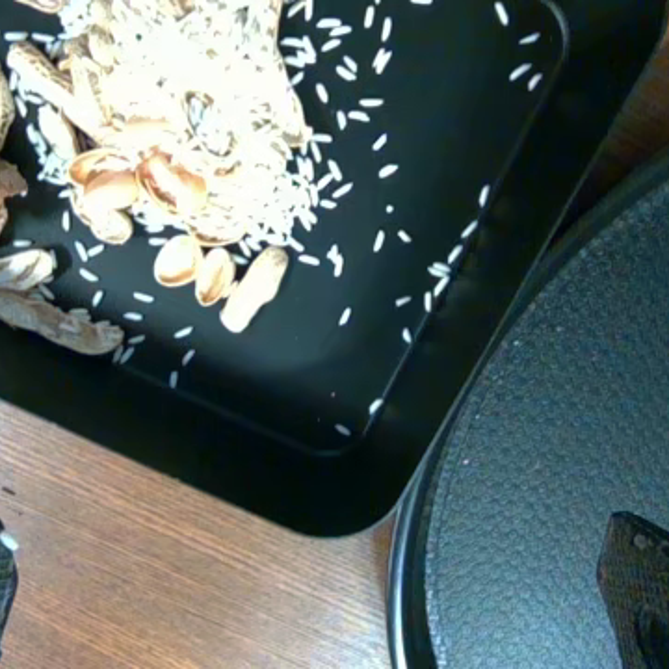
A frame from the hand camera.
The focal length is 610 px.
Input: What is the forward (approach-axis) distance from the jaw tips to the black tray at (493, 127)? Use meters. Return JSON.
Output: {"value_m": 0.132}
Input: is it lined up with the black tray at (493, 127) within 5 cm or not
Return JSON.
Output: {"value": false}
